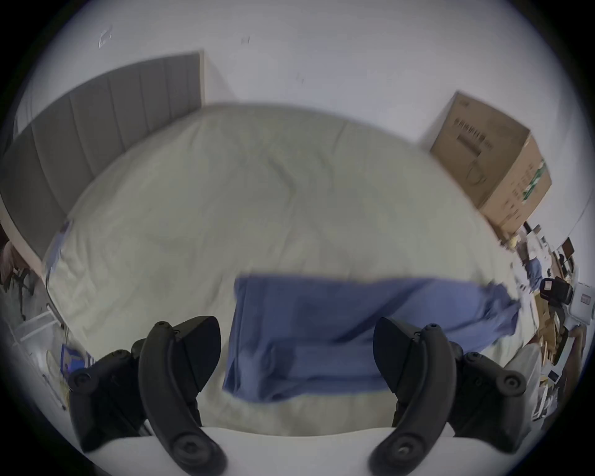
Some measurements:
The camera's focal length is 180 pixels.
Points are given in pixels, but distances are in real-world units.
### What distance is there between pixel (313, 147) and pixel (235, 248)?
approximately 0.366 meters

### how far is pixel (377, 276) from pixel (328, 279) in real life
approximately 0.078 meters

### Estimate the camera's range to pixel (328, 279).
approximately 0.224 meters

